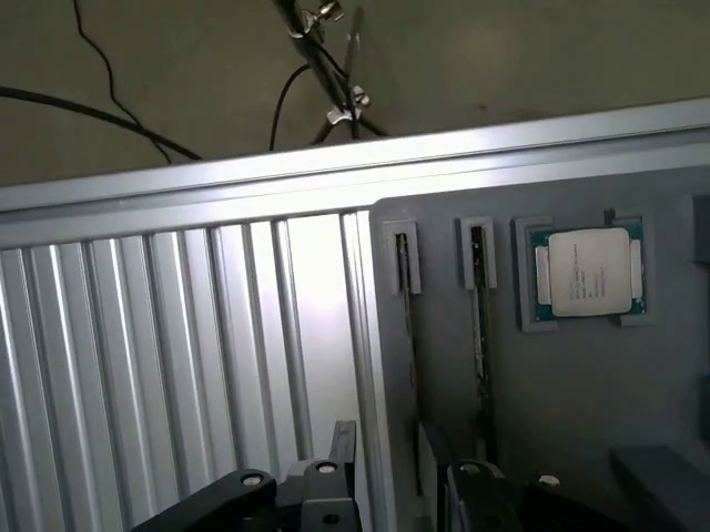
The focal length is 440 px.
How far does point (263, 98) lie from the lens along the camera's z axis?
110.9 cm

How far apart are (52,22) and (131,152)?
1.379ft

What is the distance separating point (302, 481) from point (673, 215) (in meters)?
0.220

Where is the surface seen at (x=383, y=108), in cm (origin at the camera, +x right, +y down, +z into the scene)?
(7.3, -40.6, 108.4)

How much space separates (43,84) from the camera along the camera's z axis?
1.181 meters

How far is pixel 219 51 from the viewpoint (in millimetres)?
1119

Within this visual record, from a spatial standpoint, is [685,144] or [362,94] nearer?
[685,144]

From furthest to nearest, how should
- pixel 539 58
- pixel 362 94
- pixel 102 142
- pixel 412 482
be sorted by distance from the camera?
pixel 102 142 → pixel 539 58 → pixel 362 94 → pixel 412 482

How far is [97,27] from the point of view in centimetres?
115.7

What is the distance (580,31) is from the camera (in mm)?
1029

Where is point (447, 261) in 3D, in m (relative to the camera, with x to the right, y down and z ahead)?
(0.049, -0.005, 0.230)

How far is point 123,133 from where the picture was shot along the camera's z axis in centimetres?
116.0

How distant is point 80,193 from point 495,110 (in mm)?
1008

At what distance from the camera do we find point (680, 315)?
0.721ft

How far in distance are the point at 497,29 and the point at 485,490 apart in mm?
1191

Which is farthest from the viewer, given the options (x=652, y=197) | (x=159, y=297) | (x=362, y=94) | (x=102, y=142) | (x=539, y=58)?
(x=102, y=142)

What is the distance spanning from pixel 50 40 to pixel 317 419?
141.4cm

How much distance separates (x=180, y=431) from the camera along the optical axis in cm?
26.9

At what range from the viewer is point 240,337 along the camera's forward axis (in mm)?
259

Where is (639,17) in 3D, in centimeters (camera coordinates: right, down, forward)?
(66.8, -59.5, 101.1)

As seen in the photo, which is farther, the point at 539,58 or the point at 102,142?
the point at 102,142

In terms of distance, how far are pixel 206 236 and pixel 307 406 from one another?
117 millimetres

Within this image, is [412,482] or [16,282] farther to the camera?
[16,282]
